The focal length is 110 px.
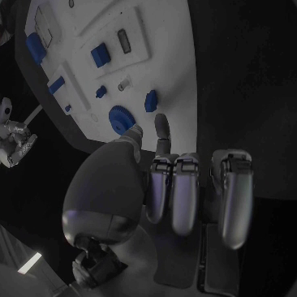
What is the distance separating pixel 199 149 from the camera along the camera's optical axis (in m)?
0.200

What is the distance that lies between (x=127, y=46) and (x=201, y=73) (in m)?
0.093

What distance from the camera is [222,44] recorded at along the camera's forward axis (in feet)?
0.259

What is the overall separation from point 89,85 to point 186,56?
7.52 inches

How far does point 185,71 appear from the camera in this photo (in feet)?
0.376

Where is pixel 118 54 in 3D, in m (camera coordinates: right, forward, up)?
(-0.040, 0.122, 0.100)

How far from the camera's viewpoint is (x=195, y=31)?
0.268 ft

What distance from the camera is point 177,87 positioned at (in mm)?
133

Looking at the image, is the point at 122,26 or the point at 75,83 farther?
the point at 75,83

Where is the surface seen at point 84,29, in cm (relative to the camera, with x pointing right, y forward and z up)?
(-9.1, 10.6, 13.8)

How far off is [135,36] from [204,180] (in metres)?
0.270

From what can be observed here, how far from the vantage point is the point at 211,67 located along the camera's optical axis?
10.2 centimetres

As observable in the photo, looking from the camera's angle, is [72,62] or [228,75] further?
[72,62]

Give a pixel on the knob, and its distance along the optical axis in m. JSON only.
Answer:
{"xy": [120, 118], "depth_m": 0.206}

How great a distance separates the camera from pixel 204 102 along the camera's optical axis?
0.444 ft

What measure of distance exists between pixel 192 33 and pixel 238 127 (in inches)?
4.83

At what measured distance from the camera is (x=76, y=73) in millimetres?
181

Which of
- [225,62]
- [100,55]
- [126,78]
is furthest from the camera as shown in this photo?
[126,78]
